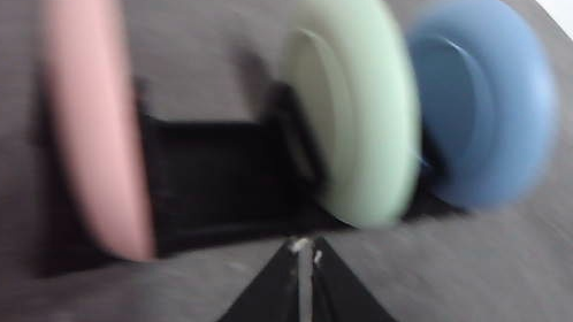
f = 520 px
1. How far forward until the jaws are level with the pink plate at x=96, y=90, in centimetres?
11.6 centimetres
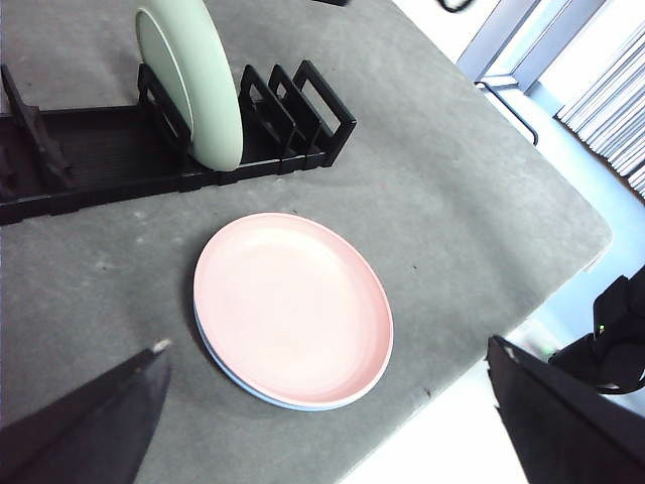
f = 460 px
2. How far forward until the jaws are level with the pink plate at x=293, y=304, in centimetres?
30.3 centimetres
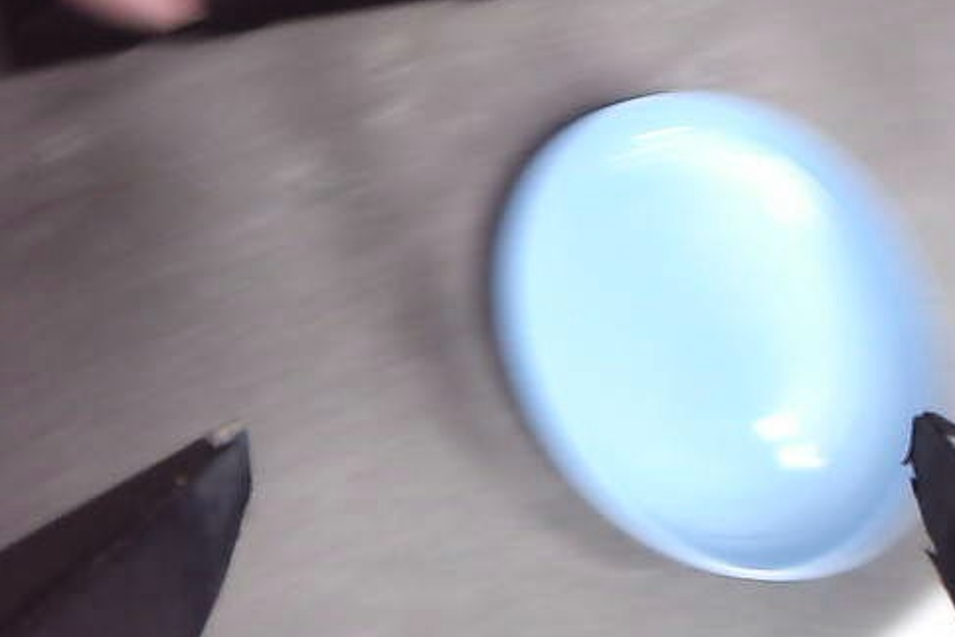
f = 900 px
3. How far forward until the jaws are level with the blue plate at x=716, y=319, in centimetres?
24.6 centimetres
